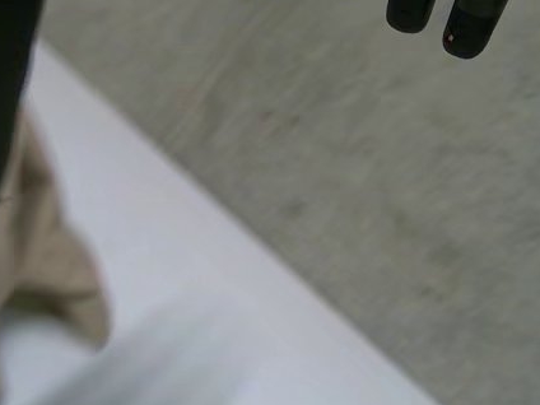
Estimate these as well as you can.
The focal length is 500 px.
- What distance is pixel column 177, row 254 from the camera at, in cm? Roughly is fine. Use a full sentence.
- The depth of pixel column 177, row 254 is 56 cm.
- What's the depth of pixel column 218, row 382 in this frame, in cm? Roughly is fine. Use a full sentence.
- The range from the camera to pixel column 218, row 382 is 44 cm.
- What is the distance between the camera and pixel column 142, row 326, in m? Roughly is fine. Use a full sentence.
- The z-distance from the camera to pixel column 142, row 326 is 0.43 m.
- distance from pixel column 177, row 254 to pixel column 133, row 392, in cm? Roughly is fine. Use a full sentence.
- As the crow flies, pixel column 177, row 254 to pixel column 133, row 392 is 20 cm.
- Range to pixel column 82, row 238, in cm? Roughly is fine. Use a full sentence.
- Measured from the camera, pixel column 82, row 238 is 47 cm away.
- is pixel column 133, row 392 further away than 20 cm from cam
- Yes.
